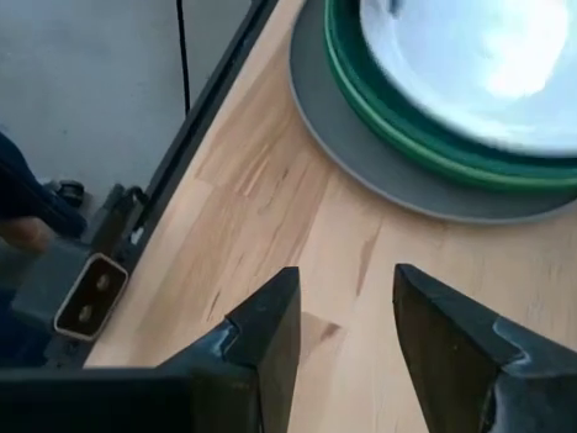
Q: How far do I need to slide sideways to line up with the small white plate at x=556, y=78?
A: right: 16.2cm
Q: Range to the green plate at x=462, y=159?
A: 23.5cm
Q: Given the gripper's current pointing direction, how far ahead of the fingertips is the small white plate at x=556, y=78?
A: 19.6cm
Q: If I wanted my jaws lined up with the green plate at x=462, y=159, how far would I slide sideways?
A: right: 8.1cm
